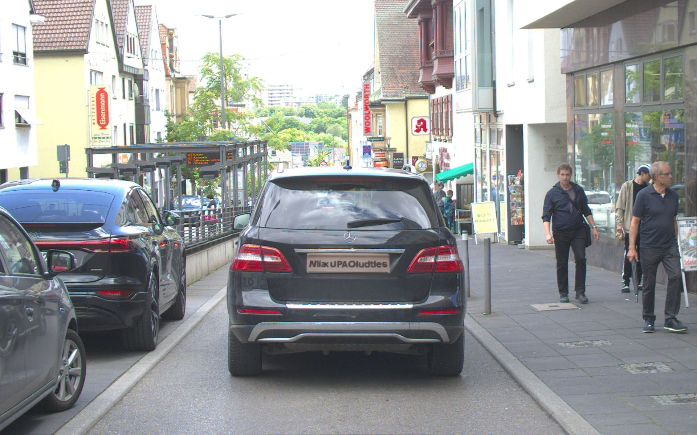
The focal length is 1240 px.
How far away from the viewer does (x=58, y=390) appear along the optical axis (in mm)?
7975

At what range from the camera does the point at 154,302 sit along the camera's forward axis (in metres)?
11.3

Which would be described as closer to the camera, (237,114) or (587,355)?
(587,355)

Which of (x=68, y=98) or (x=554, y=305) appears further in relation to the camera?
(x=68, y=98)

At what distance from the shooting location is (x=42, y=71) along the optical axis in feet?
162

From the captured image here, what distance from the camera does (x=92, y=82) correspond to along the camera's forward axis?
200 feet

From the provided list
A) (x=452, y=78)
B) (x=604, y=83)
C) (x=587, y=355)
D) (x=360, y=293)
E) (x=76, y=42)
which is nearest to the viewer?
(x=360, y=293)

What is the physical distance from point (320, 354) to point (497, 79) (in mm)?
24635

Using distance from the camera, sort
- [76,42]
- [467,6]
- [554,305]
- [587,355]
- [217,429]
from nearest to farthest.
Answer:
1. [217,429]
2. [587,355]
3. [554,305]
4. [467,6]
5. [76,42]

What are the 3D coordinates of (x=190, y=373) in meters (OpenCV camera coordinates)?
(-1.30, 1.33, 10.39)

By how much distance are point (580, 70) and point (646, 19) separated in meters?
4.96

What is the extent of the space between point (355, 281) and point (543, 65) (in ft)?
64.8

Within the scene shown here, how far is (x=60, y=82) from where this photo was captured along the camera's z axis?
61048 millimetres

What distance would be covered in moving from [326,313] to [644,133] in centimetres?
1111

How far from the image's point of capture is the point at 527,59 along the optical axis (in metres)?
29.9

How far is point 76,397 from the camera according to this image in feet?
27.7

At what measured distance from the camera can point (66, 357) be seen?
320 inches

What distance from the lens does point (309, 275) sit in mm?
9308

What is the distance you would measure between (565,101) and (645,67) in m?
7.47

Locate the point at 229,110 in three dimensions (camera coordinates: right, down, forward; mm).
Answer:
(-4349, -3800, 46447)

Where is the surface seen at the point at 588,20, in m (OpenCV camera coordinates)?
(4.16, -3.30, 21.38)

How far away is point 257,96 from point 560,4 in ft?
93.1

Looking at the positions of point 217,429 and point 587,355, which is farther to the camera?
point 587,355
